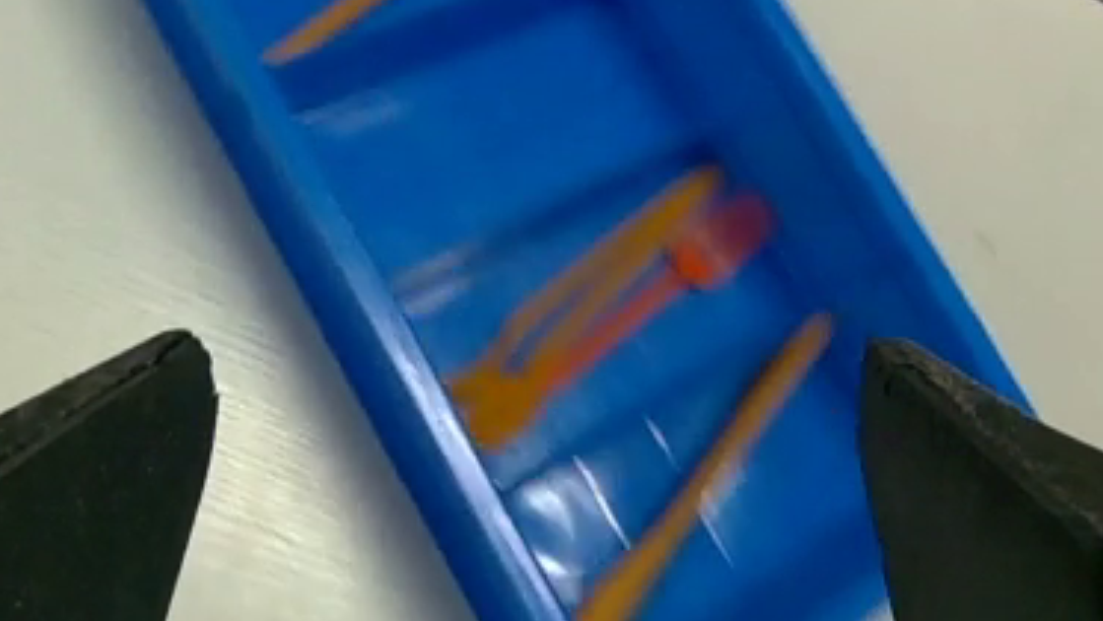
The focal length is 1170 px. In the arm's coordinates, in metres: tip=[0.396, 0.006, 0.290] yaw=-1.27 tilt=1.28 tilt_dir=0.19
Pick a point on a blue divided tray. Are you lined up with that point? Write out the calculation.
Blue divided tray: at (453, 146)
Where the gripper would land if it went straight down: (271, 560)
Gap right in the image ≈ 0.055 m
Gap up in the image ≈ 0.161 m
Image right, in the arm's axes = (cos(yaw), sin(yaw)) = (cos(-1.27), sin(-1.27)) = (0.296, -0.955)
Image up, in the arm's axes = (-sin(yaw), cos(yaw)) = (0.955, 0.296)
Move = gap right × image right + gap up × image up = 0.055 × (0.296, -0.955) + 0.161 × (0.955, 0.296) = (0.170, -0.005) m
Goal = tip + move = (0.396, 0.006) + (0.170, -0.005) = (0.566, 0.001) m
Distance to move = √(0.170² + (-0.005)²) = 0.170 m
Lined up (within 0.02 m)? 0.170 ≥ 0.02, so no
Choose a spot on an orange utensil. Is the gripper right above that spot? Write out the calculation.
Orange utensil: at (604, 619)
Where the gripper would land if it went straight down: (271, 560)
Gap right in the image ≈ 0.118 m
Gap up in the image ≈ -0.017 m
Image right, in the arm's axes = (cos(yaw), sin(yaw)) = (cos(-1.27), sin(-1.27)) = (0.296, -0.955)
Image up, in the arm's axes = (-sin(yaw), cos(yaw)) = (0.955, 0.296)
Move = gap right × image right + gap up × image up = 0.118 × (0.296, -0.955) + (-0.017) × (0.955, 0.296) = (0.019, -0.118) m
Goal = tip + move = (0.396, 0.006) + (0.019, -0.118) = (0.415, -0.112) m
Distance to move = √(0.019² + (-0.118)²) = 0.120 m
Lined up (within 0.02 m)? 0.120 ≥ 0.02, so no
